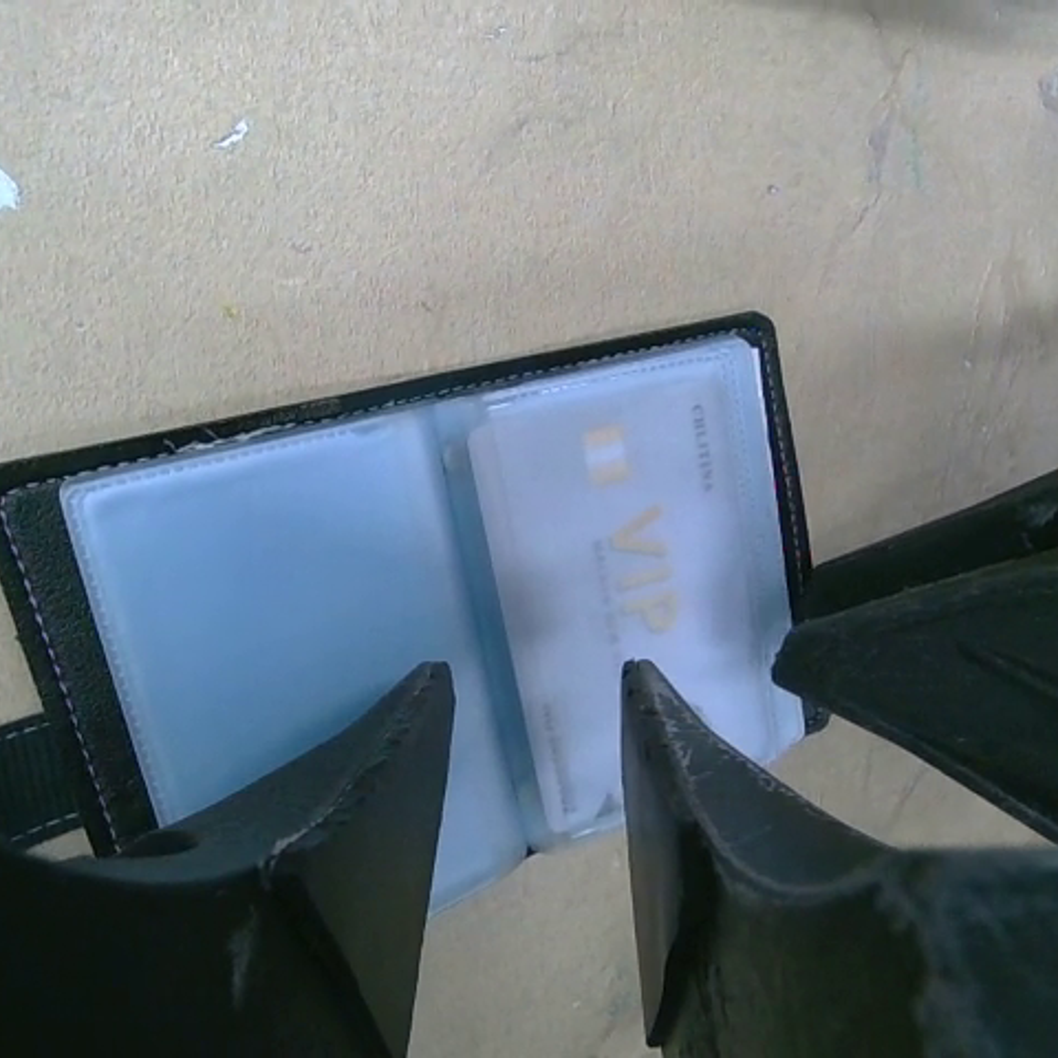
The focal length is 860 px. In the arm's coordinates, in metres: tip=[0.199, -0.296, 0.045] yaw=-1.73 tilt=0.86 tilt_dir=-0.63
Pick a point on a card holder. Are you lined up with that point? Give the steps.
Card holder: at (534, 523)
Spot straight below the gripper: (487, 655)
Gap right in the picture: about 0.009 m
Gap up in the picture: about 0.026 m
Picture right, in the arm's axes = (cos(yaw), sin(yaw)) = (cos(-1.73), sin(-1.73)) = (-0.159, -0.987)
Picture up, in the arm's axes = (-sin(yaw), cos(yaw)) = (0.987, -0.159)
Move = gap right * picture right + gap up * picture up = 0.009 * (-0.159, -0.987) + 0.026 * (0.987, -0.159) = (0.024, -0.013) m
Goal = tip + move = (0.199, -0.296) + (0.024, -0.013) = (0.223, -0.309) m
Length of the move = sqrt(0.024^2 + (-0.013)^2) = 0.027 m
Lined up (within 0.02 m)? 0.027 >= 0.02, so no
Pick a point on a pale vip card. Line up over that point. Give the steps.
Pale vip card: at (607, 483)
Spot straight below the gripper: (487, 655)
Gap right in the picture: about 0.024 m
Gap up in the picture: about 0.033 m
Picture right, in the arm's axes = (cos(yaw), sin(yaw)) = (cos(-1.73), sin(-1.73)) = (-0.159, -0.987)
Picture up, in the arm's axes = (-sin(yaw), cos(yaw)) = (0.987, -0.159)
Move = gap right * picture right + gap up * picture up = 0.024 * (-0.159, -0.987) + 0.033 * (0.987, -0.159) = (0.029, -0.029) m
Goal = tip + move = (0.199, -0.296) + (0.029, -0.029) = (0.228, -0.325) m
Length of the move = sqrt(0.029^2 + (-0.029)^2) = 0.041 m
Lined up already (within 0.02 m)? 0.041 >= 0.02, so no
